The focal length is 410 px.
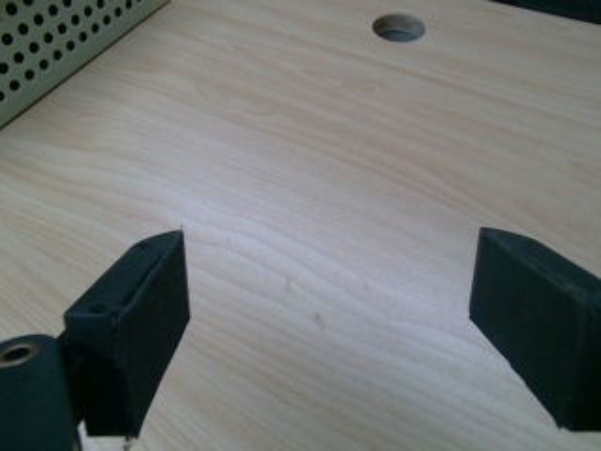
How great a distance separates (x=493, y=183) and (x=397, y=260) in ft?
0.310

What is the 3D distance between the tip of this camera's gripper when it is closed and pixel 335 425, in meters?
0.127

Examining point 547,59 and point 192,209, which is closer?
point 192,209

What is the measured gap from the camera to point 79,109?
1.096 feet

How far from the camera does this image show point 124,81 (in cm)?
35.3

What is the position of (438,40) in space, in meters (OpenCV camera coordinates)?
(0.128, -0.171, 0.379)

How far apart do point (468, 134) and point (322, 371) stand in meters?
0.208

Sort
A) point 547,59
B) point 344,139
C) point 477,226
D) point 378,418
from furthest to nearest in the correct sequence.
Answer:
point 547,59, point 344,139, point 477,226, point 378,418

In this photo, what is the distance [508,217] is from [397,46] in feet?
0.651

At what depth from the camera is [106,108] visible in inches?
13.17

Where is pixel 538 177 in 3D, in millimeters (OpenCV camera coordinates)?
(164, -33, 285)

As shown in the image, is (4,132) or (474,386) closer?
(474,386)

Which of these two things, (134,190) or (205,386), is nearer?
(205,386)

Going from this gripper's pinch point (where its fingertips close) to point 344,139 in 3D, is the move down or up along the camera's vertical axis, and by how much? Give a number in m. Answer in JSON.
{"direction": "up", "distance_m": 0.071}

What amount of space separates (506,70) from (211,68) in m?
0.256

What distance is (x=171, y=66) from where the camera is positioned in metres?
0.364

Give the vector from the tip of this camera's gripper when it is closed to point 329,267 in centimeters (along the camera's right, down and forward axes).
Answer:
(1.1, 1.9, 13.6)

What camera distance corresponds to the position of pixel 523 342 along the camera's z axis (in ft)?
0.270

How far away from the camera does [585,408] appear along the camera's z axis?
0.070 meters

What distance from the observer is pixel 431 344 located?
221 millimetres

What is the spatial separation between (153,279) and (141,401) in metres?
0.022

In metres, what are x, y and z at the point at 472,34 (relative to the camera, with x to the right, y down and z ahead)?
(0.160, -0.178, 0.382)

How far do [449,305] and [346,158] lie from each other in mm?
125

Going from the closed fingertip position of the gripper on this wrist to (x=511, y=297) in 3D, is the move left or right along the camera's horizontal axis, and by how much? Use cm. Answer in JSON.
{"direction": "right", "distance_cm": 3.7}

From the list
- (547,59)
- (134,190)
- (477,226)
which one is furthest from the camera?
(547,59)

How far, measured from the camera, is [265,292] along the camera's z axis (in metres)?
0.240

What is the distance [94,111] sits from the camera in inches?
13.07
